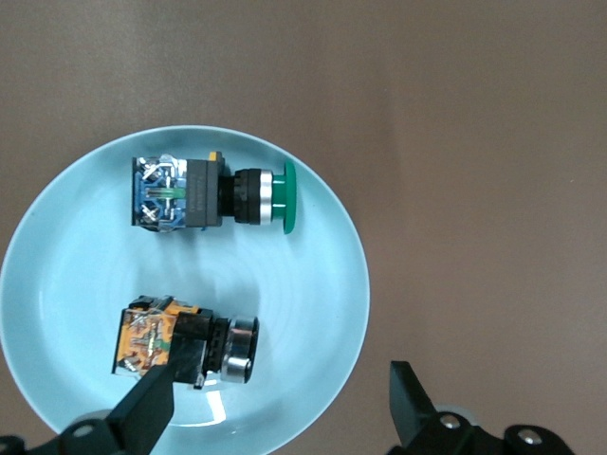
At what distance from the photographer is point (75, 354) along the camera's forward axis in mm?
197

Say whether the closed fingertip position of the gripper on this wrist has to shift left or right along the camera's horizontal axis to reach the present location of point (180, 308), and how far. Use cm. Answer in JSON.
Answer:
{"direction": "left", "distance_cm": 5.6}

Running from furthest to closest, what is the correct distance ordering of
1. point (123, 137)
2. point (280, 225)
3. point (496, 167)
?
point (496, 167) > point (280, 225) > point (123, 137)

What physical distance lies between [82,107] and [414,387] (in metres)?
0.206

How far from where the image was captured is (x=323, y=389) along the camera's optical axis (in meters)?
0.215

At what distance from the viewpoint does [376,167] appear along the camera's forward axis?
22.3 centimetres

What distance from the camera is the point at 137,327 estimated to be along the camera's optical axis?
7.04 inches

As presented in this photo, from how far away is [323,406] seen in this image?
211 millimetres

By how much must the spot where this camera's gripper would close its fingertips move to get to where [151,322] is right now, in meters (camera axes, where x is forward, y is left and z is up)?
(0.016, 0.066, 0.017)

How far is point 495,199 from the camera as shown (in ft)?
0.787

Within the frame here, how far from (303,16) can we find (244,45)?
39mm

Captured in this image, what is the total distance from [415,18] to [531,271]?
0.181m

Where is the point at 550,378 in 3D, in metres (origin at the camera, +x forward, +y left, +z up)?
(0.257, -0.172, -0.104)

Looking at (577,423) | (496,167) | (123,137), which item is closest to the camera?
(123,137)

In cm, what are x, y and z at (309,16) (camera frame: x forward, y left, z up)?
(21.0, -0.2, 12.4)

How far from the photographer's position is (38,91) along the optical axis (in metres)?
0.187

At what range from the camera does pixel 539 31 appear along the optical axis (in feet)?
0.780

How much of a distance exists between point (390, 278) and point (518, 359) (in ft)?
0.371

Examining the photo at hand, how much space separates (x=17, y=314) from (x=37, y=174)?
71mm

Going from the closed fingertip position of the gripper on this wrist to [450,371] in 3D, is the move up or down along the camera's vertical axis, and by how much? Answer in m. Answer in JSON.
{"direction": "down", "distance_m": 0.030}

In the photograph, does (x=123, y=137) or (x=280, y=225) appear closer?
(x=123, y=137)

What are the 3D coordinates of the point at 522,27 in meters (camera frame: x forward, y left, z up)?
(0.235, -0.139, 0.132)

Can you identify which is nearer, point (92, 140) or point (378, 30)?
point (92, 140)

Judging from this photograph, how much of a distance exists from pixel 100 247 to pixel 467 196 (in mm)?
220

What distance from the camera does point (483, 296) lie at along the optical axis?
243mm

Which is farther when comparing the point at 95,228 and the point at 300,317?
the point at 300,317

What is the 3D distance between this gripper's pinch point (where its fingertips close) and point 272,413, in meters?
0.070
